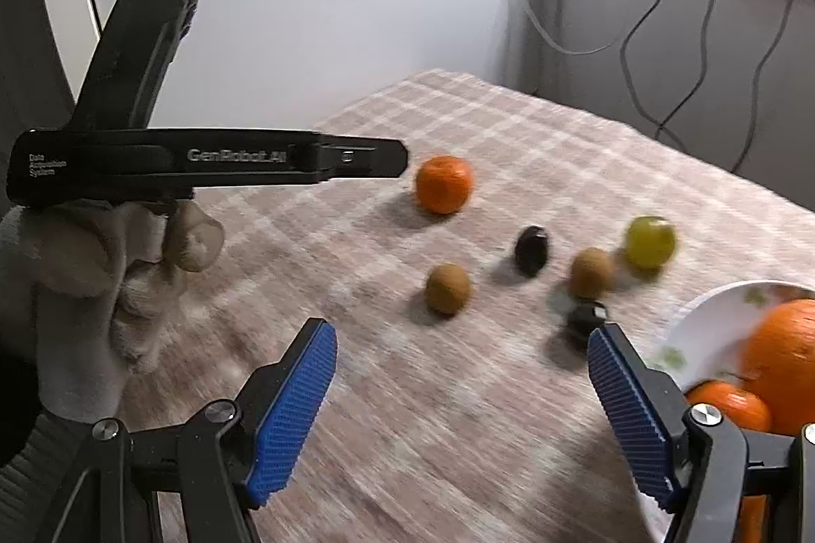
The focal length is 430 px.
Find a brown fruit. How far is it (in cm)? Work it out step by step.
Pixel: (450, 283)
Opposite edges: (440, 313), (456, 265)
Span in pixels = √((456 - 440)² + (313 - 265)²) = 51 px
Actual span ≈ 2.7 cm
Depth = focal length · actual span / span in pixels = 430 · 2.7 / 51 = 22.8 cm
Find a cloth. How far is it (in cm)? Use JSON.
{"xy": [454, 524], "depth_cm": 13.5}
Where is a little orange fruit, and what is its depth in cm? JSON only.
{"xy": [746, 409], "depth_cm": 11.6}
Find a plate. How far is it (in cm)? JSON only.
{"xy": [699, 349], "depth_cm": 16.8}
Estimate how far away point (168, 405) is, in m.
0.171
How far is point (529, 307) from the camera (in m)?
0.224
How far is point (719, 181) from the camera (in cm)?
30.6
